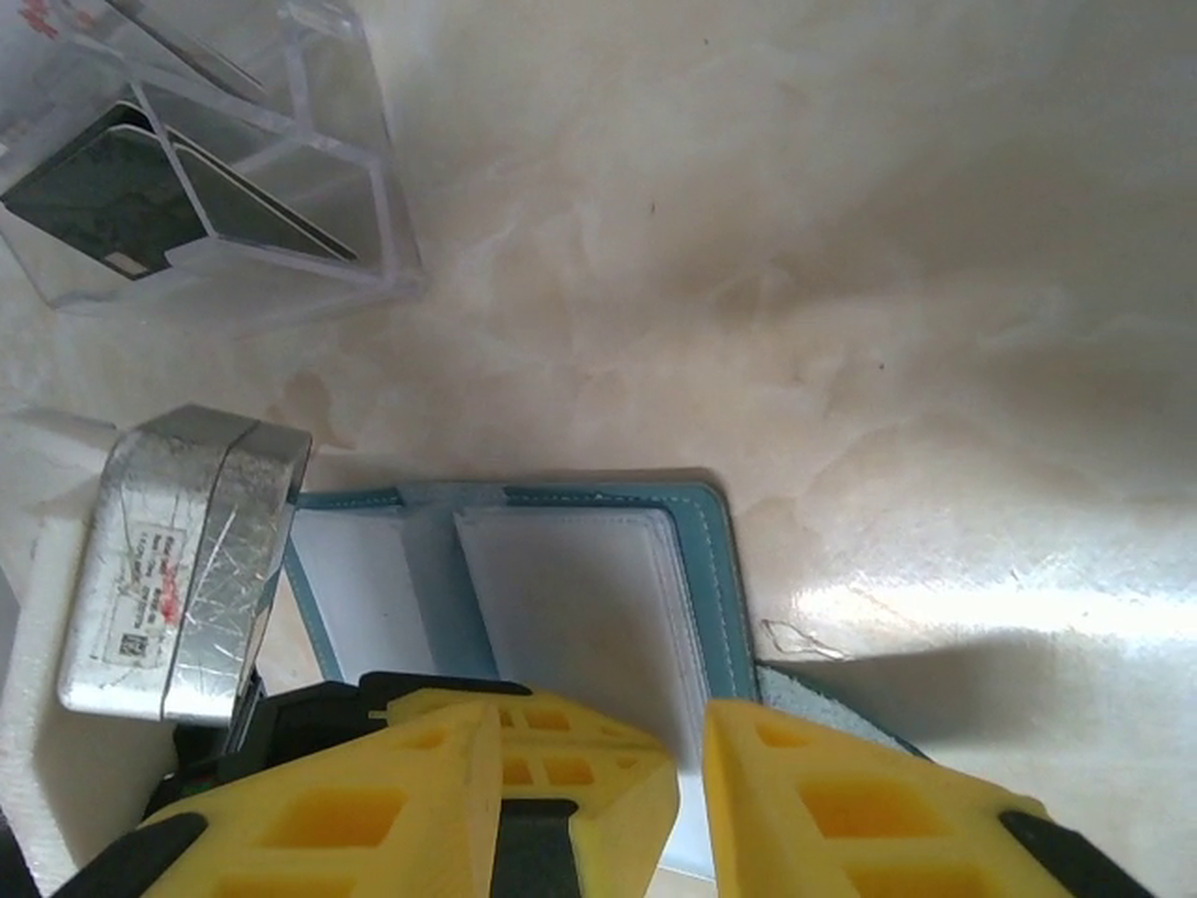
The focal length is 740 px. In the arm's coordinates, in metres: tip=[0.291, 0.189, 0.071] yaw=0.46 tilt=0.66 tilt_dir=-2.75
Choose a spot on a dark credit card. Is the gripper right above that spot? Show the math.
Dark credit card: pixel (131, 197)
Spot straight below the gripper: (801, 540)
Gap right in the image ~ -0.149 m
Gap up in the image ~ 0.058 m
Image right, in the arm's axes = (cos(yaw), sin(yaw)) = (cos(0.46), sin(0.46)) = (0.896, 0.444)
Image up, in the arm's axes = (-sin(yaw), cos(yaw)) = (-0.444, 0.896)
Move = gap right * image right + gap up * image up = -0.149 * (0.896, 0.444) + 0.058 * (-0.444, 0.896) = (-0.159, -0.014) m
New position = tip + move = (0.291, 0.189) + (-0.159, -0.014) = (0.132, 0.175) m
Distance to move = sqrt((-0.159)**2 + (-0.014)**2) = 0.160 m
Lined up (within 0.02 m)? 0.160 >= 0.02, so no
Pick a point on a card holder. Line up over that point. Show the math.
Card holder: pixel (562, 580)
Spot straight below the gripper: (801, 540)
Gap right in the image ~ -0.053 m
Gap up in the image ~ -0.025 m
Image right, in the arm's axes = (cos(yaw), sin(yaw)) = (cos(0.46), sin(0.46)) = (0.896, 0.444)
Image up, in the arm's axes = (-sin(yaw), cos(yaw)) = (-0.444, 0.896)
Move = gap right * image right + gap up * image up = -0.053 * (0.896, 0.444) + (-0.025) * (-0.444, 0.896) = (-0.036, -0.046) m
New position = tip + move = (0.291, 0.189) + (-0.036, -0.046) = (0.255, 0.143) m
Distance to move = sqrt((-0.036)**2 + (-0.046)**2) = 0.058 m
Lined up before the move (within 0.02 m)? 0.058 >= 0.02, so no
